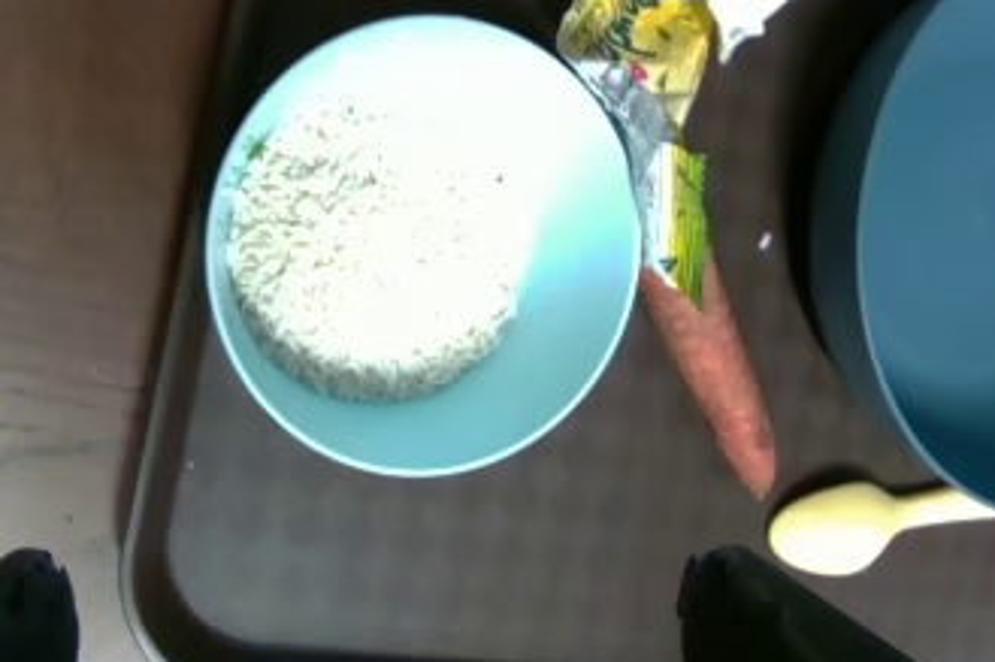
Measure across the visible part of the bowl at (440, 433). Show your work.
Physical size ≈ 12.0 cm
Edge pixels: (423, 16), (423, 476)
Size in pixels = 476 - 16 = 460 px
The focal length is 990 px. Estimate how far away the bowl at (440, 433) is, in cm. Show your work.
Depth = focal length * physical size / size in pixels = 990 * 12.0 / 460 = 25.8 cm
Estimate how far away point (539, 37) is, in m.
0.308
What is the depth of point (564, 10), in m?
0.309
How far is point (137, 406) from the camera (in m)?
0.283
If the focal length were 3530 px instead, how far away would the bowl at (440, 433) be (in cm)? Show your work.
Depth = focal length * physical size / size in pixels = 3530 * 12.0 / 460 = 92.1 cm
